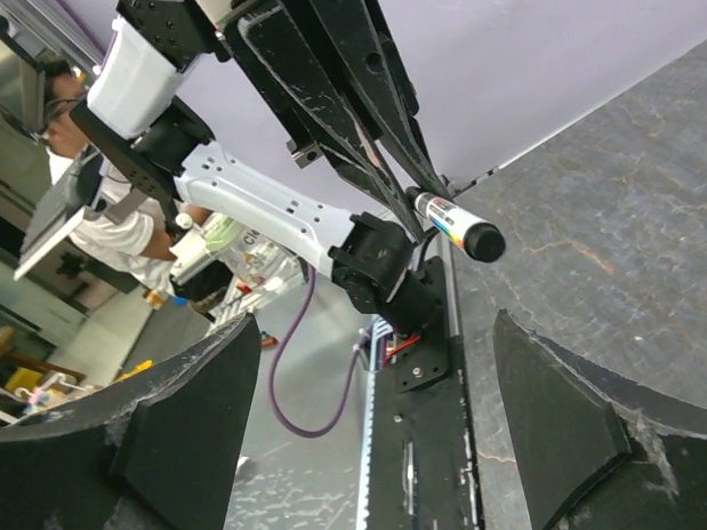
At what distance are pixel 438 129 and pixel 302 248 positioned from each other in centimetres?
36.4

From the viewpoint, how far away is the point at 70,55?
0.699 meters

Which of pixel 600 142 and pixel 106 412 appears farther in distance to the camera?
pixel 600 142

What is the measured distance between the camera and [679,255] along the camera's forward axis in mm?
411

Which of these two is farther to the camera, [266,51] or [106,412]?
[266,51]

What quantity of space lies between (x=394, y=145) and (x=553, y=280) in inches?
13.10

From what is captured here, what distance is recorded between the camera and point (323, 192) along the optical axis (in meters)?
0.865

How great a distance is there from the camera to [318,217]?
51.9 cm

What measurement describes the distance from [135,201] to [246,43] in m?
0.750

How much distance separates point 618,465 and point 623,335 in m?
0.383

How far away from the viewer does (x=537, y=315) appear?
480 mm

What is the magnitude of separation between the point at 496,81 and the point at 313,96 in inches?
22.46

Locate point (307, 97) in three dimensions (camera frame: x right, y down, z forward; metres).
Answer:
(-0.020, -0.075, 0.223)

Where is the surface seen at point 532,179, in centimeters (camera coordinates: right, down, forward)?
(23.7, -11.2, 63.6)

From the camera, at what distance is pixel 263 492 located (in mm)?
587

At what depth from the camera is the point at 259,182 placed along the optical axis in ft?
1.724

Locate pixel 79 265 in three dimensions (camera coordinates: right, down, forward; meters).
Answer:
(-2.854, 0.007, 5.304)

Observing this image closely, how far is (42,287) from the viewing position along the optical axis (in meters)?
5.043

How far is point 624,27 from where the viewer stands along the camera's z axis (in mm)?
641

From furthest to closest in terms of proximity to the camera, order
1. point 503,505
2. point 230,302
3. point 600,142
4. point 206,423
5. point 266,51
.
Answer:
point 230,302, point 600,142, point 503,505, point 266,51, point 206,423

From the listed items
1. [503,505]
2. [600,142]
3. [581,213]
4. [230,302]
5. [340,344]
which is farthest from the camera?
[230,302]

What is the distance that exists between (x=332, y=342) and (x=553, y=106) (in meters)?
0.477

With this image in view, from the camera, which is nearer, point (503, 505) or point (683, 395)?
point (683, 395)
